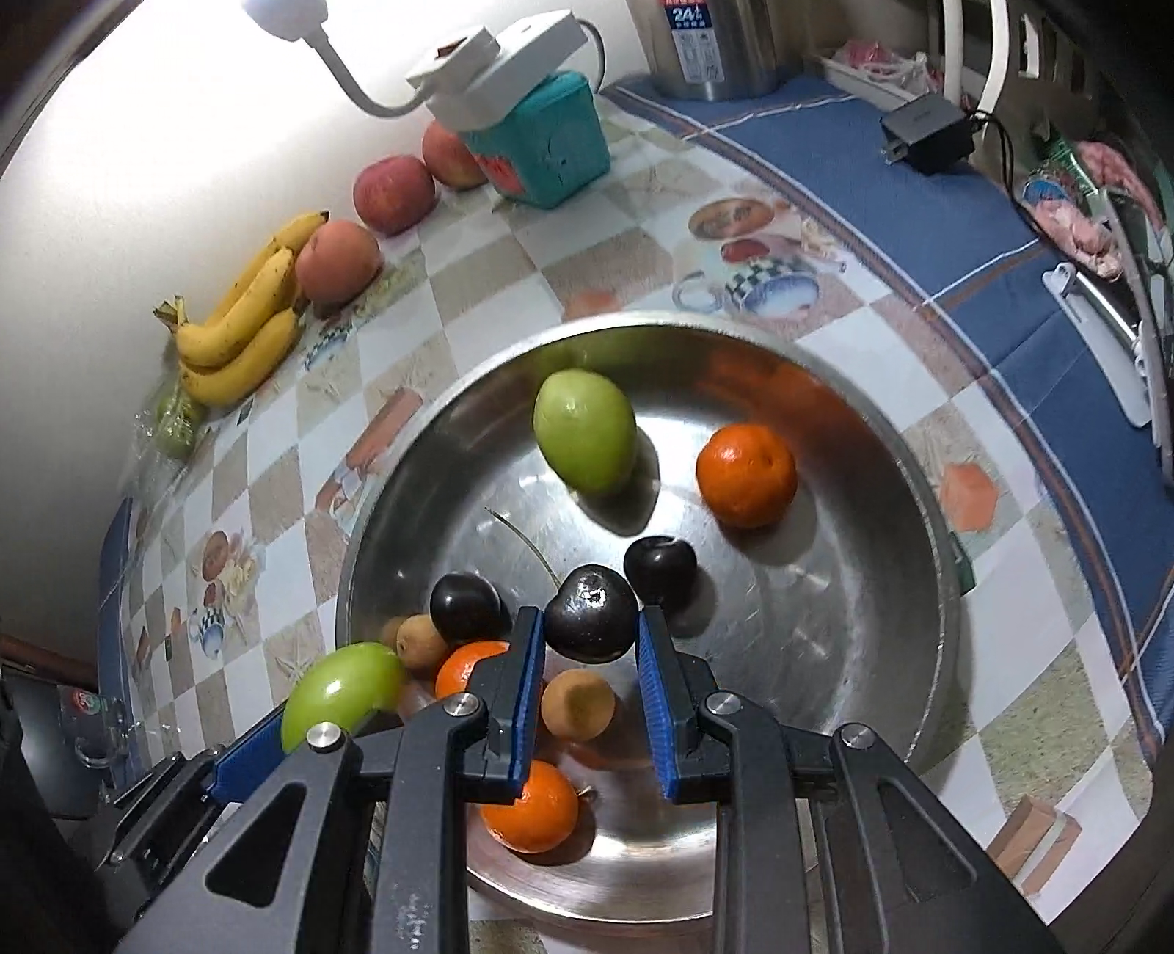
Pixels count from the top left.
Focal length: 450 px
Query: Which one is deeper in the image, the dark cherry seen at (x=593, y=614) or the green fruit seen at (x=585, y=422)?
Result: I think the green fruit.
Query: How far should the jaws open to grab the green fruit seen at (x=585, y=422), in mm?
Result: It measures about 39mm.
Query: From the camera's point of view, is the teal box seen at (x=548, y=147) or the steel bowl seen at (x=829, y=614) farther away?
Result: Looks like the teal box.
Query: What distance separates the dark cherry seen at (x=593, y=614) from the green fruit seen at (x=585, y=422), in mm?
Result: 74mm or so.
